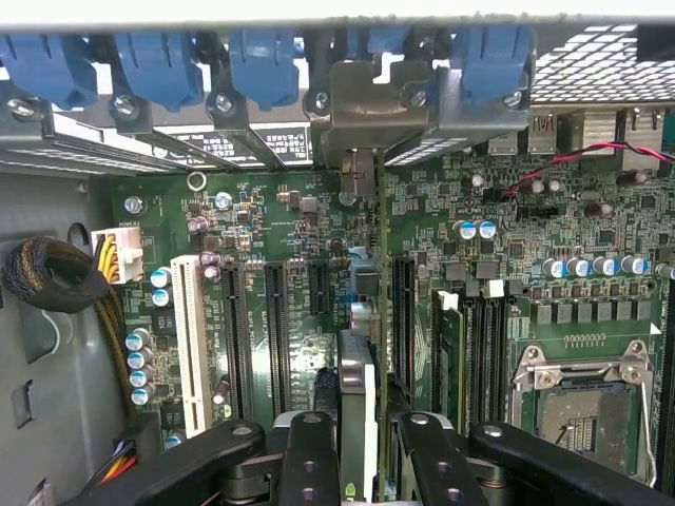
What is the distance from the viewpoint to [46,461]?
15.4 cm

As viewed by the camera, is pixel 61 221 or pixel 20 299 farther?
pixel 61 221

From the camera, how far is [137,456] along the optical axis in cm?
18.7

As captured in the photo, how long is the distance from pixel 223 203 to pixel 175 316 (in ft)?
0.193

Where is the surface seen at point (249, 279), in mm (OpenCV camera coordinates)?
(-42, 11, 201)

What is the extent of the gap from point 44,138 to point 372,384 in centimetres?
10.4

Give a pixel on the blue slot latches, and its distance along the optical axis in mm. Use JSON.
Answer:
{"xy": [159, 70], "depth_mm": 72}

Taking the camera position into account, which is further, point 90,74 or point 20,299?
point 20,299

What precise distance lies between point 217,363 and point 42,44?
161 millimetres

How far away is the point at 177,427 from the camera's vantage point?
0.674ft

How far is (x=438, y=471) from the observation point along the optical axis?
0.261 ft

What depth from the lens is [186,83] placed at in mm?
75

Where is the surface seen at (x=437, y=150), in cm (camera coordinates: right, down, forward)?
(3.1, -3.3, 12.9)

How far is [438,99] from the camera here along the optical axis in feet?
0.289

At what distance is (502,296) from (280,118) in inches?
5.62

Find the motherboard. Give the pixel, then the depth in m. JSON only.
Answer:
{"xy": [506, 264], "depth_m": 0.206}

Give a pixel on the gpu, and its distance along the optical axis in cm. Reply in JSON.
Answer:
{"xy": [357, 415], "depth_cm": 12.7}

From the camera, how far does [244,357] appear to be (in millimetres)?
205

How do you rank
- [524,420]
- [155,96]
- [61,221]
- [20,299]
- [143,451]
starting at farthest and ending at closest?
[524,420] > [143,451] > [61,221] > [20,299] > [155,96]

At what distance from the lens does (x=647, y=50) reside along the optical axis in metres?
0.071
